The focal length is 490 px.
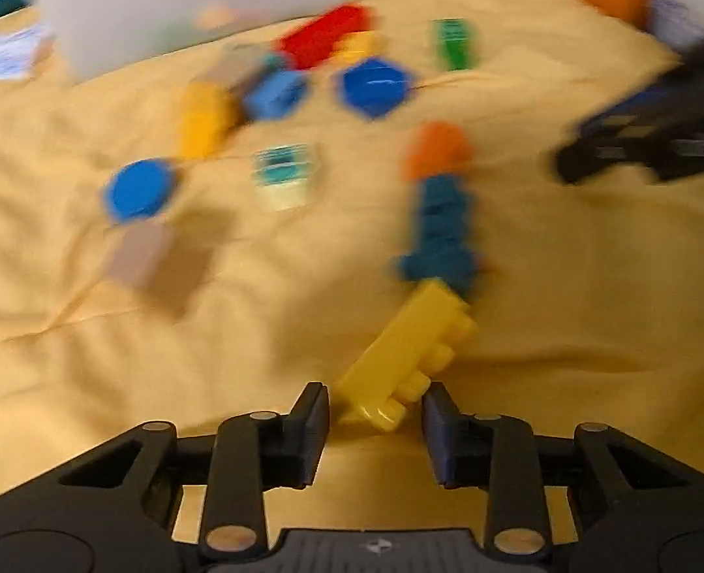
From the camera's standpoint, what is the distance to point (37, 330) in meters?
0.188

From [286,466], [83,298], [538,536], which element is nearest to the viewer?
[538,536]

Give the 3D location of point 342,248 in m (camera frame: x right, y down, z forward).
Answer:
(-0.004, -0.016, 0.204)

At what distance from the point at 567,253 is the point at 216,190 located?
16.7 cm

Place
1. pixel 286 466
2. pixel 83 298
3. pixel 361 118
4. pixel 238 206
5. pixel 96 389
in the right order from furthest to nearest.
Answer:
pixel 361 118 > pixel 238 206 > pixel 83 298 > pixel 96 389 > pixel 286 466

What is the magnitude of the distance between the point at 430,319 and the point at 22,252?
0.698ft

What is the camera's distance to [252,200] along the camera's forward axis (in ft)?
0.745

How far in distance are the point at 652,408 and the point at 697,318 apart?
52 millimetres

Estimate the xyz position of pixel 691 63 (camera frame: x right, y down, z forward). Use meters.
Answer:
(0.141, -0.094, 0.152)

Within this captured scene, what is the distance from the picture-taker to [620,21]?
306mm

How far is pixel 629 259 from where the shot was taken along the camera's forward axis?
186mm

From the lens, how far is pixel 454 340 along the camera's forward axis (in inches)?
6.19

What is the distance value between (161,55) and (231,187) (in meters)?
0.182

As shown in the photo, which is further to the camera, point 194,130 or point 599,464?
point 194,130

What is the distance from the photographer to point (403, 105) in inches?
10.19

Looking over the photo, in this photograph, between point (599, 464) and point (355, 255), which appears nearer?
point (599, 464)

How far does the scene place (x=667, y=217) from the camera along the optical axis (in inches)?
7.74

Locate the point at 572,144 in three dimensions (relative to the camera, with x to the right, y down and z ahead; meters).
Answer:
(0.088, -0.057, 0.175)

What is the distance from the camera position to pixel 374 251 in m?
0.202

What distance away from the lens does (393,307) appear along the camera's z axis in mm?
185

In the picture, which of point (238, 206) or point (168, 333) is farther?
point (238, 206)

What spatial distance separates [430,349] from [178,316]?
0.338 ft

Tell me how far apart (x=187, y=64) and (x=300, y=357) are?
0.246 metres
